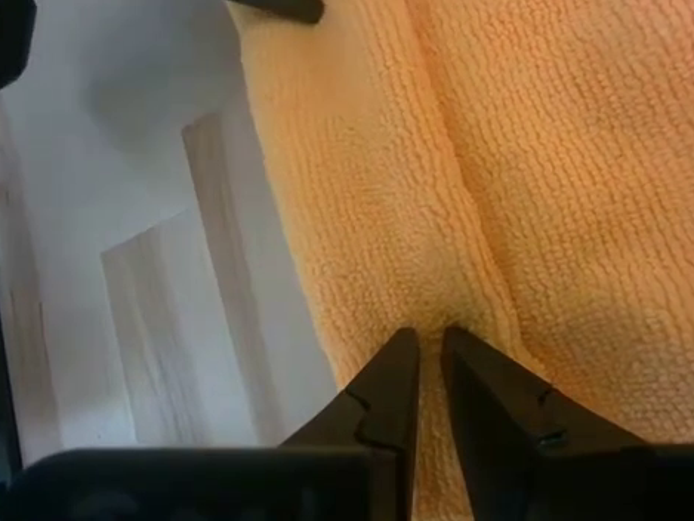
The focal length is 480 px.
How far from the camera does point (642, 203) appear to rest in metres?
0.093

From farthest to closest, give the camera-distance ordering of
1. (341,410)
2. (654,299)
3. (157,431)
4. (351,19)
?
(157,431)
(351,19)
(654,299)
(341,410)

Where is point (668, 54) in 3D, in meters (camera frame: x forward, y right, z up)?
(0.091, 0.065, 0.042)

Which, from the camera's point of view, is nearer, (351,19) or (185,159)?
(351,19)

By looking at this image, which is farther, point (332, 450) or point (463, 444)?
point (463, 444)

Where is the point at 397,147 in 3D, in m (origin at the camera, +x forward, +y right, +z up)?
(0.109, 0.012, 0.026)

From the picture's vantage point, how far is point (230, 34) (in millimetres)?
154

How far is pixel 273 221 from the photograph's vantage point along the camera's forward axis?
5.59 inches

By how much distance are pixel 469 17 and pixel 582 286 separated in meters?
0.068

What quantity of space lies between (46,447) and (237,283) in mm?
97

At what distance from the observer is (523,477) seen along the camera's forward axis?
0.064m

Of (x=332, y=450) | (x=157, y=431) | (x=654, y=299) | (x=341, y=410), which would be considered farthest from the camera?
(x=157, y=431)

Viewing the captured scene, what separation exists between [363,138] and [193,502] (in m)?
0.093

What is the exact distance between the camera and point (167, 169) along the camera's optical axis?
0.161 metres

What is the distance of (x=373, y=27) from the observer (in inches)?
4.49

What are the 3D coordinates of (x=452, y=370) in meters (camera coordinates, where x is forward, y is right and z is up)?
(0.097, 0.022, -0.023)

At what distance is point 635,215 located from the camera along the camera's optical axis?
0.306 ft

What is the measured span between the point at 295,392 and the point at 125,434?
0.215 ft

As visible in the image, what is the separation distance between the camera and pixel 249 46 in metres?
0.132

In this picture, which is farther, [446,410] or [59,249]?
[59,249]

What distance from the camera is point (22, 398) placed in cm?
18.1

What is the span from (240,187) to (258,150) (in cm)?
1.2

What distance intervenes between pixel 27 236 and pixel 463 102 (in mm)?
168
